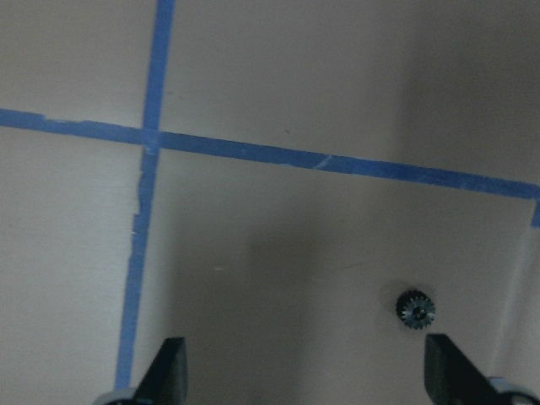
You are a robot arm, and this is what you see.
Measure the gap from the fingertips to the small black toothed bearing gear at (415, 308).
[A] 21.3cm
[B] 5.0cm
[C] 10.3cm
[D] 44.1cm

C

